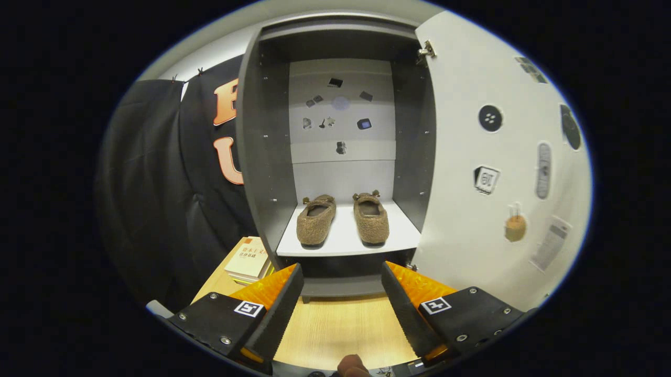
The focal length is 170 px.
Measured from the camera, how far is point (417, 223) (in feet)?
1.31

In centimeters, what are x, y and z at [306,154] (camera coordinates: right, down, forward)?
(-10.9, -15.1, 52.6)

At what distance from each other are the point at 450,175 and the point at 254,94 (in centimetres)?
39.3

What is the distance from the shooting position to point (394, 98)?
0.46m

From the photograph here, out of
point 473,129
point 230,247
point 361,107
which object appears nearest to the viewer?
point 473,129

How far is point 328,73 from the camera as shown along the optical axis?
426mm

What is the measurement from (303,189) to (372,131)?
1.038 feet

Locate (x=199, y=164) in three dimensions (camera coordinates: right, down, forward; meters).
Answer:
(-0.758, -0.191, 0.682)

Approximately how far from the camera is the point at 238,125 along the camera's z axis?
0.23m

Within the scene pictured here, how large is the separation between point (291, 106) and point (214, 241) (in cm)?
93.1

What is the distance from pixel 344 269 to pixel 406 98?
601 millimetres

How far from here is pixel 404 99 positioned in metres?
0.38

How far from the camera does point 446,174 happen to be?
24.8 centimetres

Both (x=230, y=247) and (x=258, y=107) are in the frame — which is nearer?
(x=258, y=107)

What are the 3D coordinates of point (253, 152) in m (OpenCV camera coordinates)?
(-0.161, -0.092, 0.281)

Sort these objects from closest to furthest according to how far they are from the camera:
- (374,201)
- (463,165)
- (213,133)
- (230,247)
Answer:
(463,165) → (374,201) → (213,133) → (230,247)

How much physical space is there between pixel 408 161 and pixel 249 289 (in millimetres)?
460

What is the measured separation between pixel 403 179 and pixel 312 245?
13.02 inches

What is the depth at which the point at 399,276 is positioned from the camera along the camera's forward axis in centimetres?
11.5

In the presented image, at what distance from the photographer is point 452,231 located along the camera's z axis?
0.23 m

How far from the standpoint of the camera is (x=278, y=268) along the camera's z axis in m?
0.35

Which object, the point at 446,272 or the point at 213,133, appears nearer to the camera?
the point at 446,272

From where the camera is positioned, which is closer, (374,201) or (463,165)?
(463,165)
